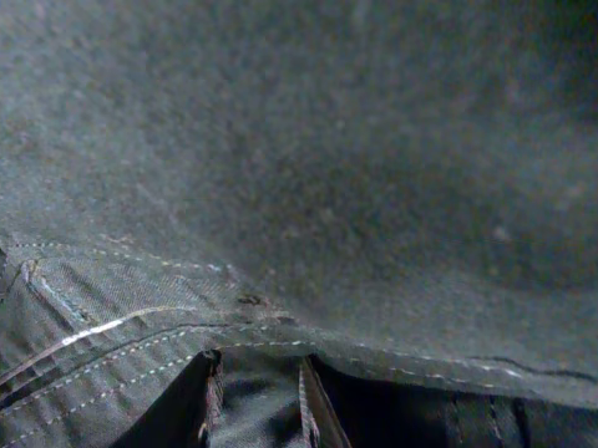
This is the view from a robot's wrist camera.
What is the depth value of point (354, 172)? Measure in centimetres. Approximately 8.3 cm.
What is the depth value of point (191, 169)? Measure in centimetres. Approximately 9.6 cm.
What is the depth value of point (282, 169)? Measure in centimetres. Approximately 8.8 cm.
